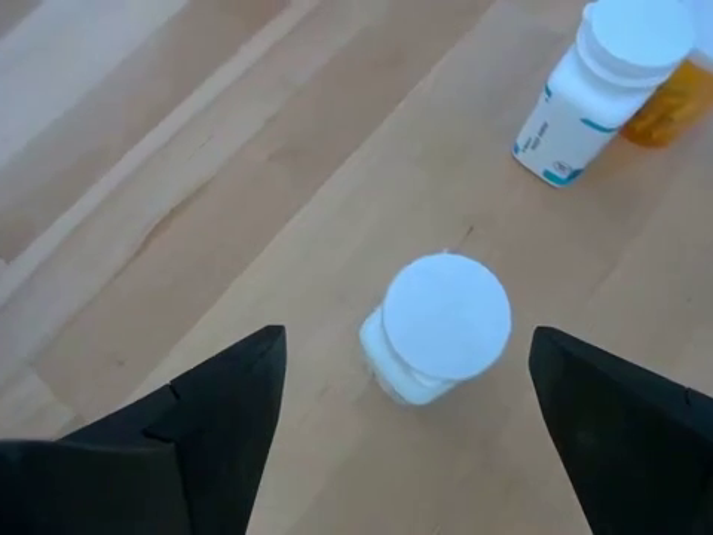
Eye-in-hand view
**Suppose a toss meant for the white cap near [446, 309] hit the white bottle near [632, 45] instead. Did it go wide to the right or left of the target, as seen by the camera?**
Right.

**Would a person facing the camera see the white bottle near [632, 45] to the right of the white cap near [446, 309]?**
No.

